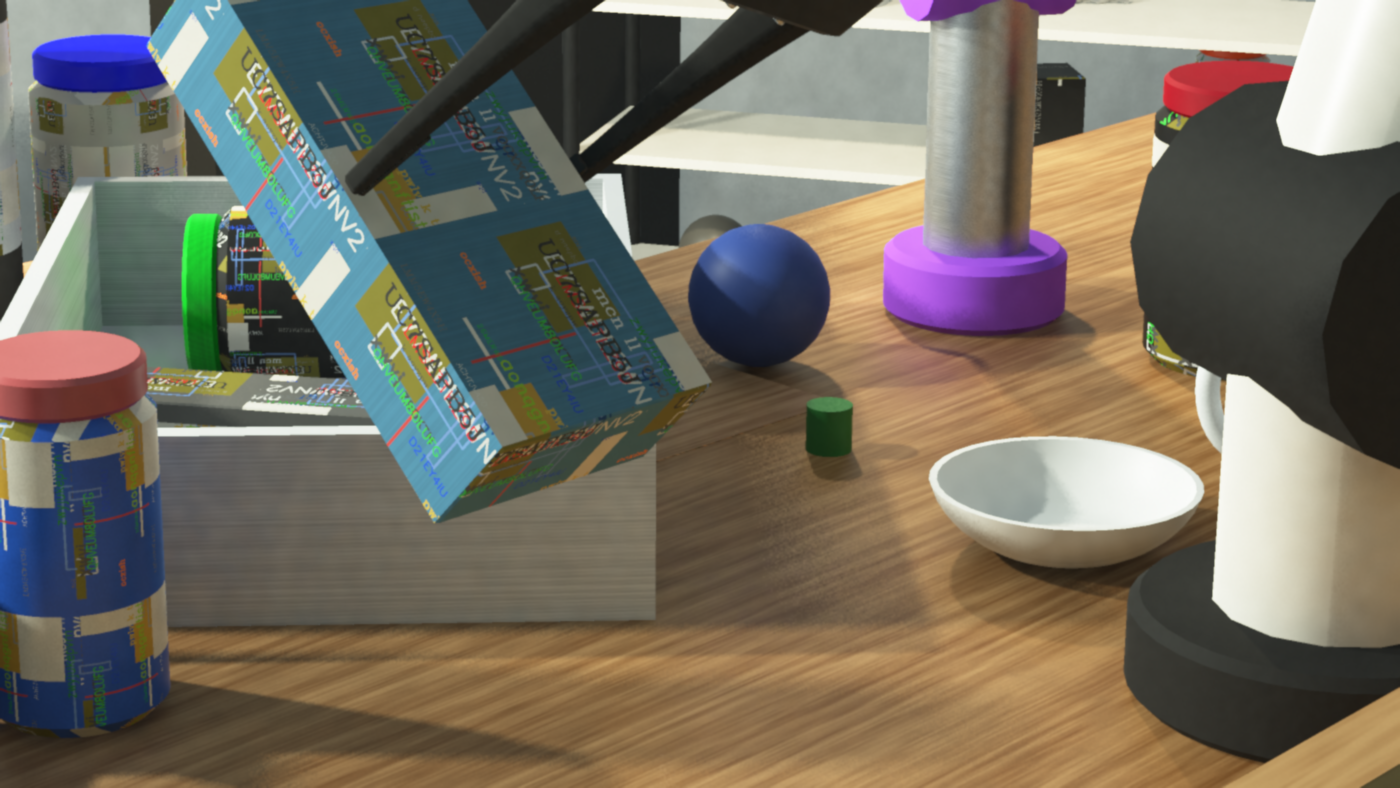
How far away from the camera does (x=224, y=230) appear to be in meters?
1.373

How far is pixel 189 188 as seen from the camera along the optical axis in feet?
4.828

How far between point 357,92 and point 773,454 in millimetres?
475

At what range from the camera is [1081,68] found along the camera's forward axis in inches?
184.38

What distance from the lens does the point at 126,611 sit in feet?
3.417

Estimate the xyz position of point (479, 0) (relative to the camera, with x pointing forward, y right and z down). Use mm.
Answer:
(2839, -203, -362)

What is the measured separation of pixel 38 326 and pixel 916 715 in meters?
0.437

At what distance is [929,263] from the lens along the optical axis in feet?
4.909

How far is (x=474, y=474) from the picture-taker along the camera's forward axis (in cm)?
85.4

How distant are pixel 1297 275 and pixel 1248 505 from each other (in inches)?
3.88

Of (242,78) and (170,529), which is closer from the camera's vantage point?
(242,78)

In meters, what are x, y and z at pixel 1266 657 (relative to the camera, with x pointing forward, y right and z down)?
(1.039, 0.191, 0.089)

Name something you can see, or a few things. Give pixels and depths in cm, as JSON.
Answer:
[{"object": "jar", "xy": [79, 536], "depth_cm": 102.4}, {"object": "box", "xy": [441, 252], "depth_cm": 87.3}]

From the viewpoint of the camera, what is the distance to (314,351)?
1.370 metres

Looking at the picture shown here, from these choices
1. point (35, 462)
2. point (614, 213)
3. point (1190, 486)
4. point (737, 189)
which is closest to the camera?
point (35, 462)

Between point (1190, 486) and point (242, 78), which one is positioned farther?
point (1190, 486)

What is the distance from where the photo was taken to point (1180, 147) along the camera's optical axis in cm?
106.8

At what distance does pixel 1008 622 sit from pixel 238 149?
394 millimetres
